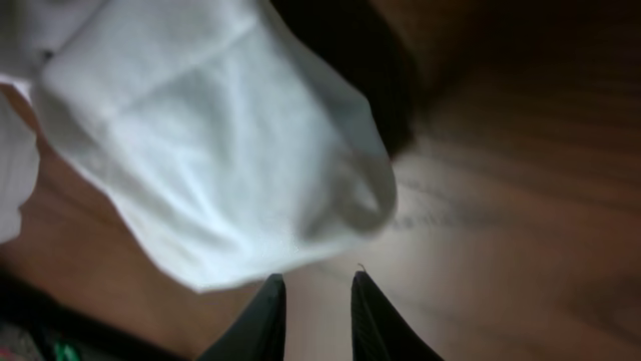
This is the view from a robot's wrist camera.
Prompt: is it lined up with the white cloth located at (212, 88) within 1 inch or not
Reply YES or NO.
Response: NO

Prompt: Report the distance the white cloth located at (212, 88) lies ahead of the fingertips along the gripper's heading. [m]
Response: 0.067 metres ahead.

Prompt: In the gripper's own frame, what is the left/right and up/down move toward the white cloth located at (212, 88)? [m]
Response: It's 0.044 metres to the left and 0.049 metres up in the gripper's frame.

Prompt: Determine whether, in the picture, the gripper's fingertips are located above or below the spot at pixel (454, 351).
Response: The gripper's fingertips appear above the spot at pixel (454, 351) in the picture.

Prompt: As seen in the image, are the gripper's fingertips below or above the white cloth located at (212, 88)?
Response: In the image, the gripper's fingertips are below the white cloth located at (212, 88).

